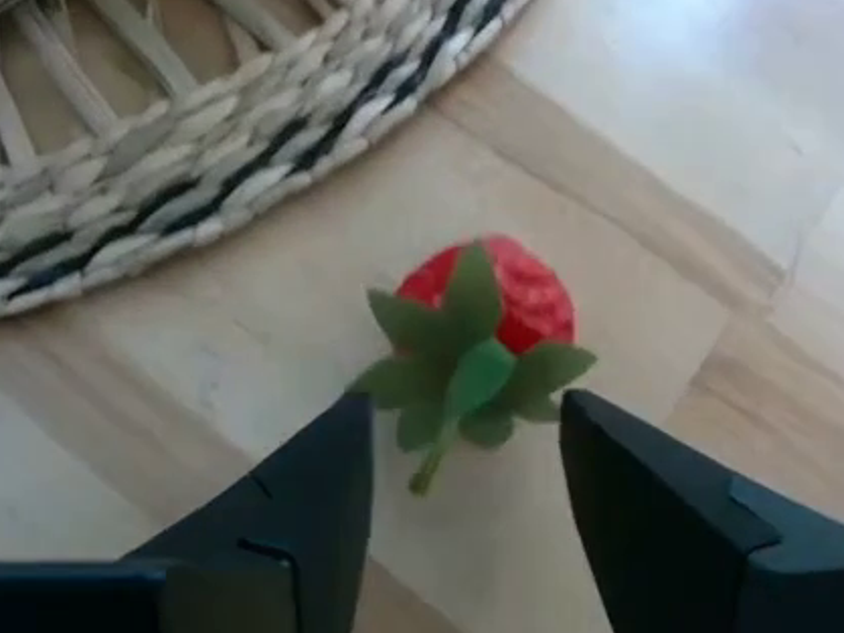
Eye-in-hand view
Up or down in my own frame, to aim at the red strawberry seen at [535, 296]? Tell me briefly. Up, toward the red strawberry seen at [535, 296].
